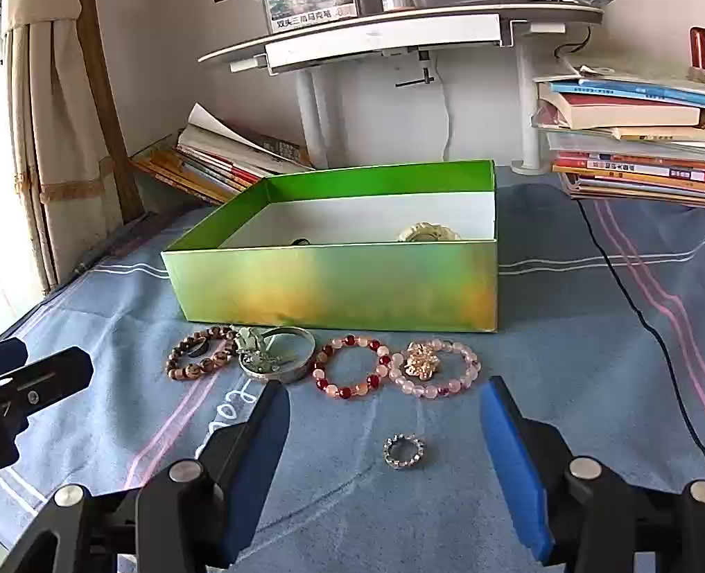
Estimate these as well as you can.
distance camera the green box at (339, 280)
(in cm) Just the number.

30.5

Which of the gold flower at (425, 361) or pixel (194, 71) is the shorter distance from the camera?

gold flower at (425, 361)

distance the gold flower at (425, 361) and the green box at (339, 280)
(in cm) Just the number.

8.5

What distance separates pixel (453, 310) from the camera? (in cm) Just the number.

29.2

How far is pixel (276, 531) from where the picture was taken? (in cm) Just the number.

18.9

